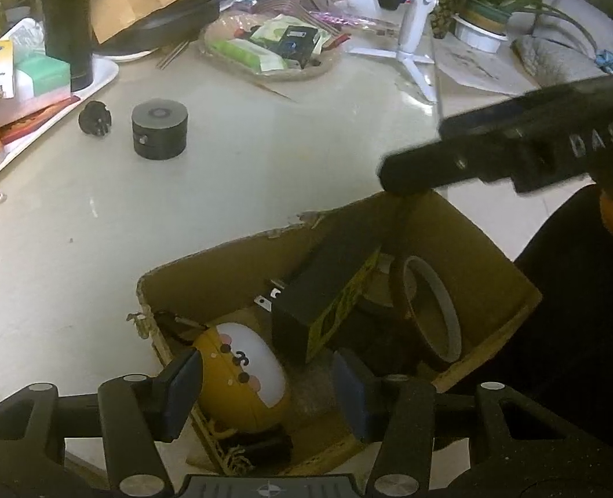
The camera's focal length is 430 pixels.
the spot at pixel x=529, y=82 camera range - 141 cm
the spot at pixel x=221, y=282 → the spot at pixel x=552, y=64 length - 168 cm
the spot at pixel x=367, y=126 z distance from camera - 54 cm
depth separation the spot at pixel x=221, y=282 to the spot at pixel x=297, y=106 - 27 cm
